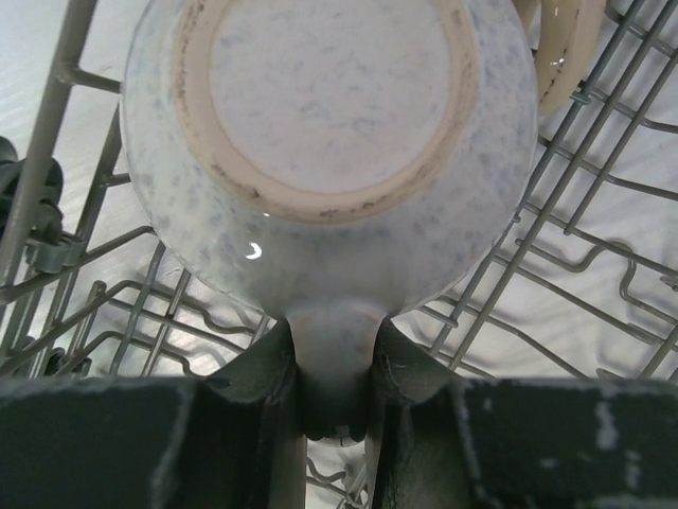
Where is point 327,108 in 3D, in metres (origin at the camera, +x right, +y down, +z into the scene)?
(-0.003, -0.029, 0.081)

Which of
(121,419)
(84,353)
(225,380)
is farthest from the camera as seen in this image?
(84,353)

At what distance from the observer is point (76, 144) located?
17.9 cm

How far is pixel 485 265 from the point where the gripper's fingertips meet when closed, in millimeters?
90

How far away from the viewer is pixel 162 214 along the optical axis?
0.290 ft

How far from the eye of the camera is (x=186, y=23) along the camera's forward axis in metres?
0.08

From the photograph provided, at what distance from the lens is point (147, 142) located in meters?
0.09

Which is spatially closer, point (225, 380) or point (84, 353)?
point (225, 380)

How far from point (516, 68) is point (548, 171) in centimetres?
12.2

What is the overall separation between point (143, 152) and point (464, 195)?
0.07 metres

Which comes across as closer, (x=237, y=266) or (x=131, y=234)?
(x=237, y=266)

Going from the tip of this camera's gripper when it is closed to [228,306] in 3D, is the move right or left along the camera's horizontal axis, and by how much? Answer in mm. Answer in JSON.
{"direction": "left", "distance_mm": 54}

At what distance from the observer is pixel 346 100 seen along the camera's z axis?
81mm

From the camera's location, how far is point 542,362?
0.22m

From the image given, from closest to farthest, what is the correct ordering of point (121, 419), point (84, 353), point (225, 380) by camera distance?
point (121, 419)
point (225, 380)
point (84, 353)

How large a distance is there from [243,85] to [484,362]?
193mm

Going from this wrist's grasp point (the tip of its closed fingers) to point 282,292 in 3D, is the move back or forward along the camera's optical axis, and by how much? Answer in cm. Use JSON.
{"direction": "back", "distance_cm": 5.9}

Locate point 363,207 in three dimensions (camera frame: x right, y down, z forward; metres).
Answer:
(0.004, -0.009, 0.082)

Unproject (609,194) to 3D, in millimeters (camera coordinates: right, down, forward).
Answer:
(131, -30, 199)

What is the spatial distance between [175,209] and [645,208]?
219 mm

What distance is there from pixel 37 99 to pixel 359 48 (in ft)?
0.54

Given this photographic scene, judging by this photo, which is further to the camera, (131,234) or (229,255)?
(131,234)

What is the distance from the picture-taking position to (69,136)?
0.18 meters

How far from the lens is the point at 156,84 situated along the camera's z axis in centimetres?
8.2

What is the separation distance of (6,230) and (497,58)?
4.74 inches

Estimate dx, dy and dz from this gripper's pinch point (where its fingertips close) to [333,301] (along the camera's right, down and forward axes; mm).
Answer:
(0, -9, -60)

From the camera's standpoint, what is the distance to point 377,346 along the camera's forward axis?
0.10 m
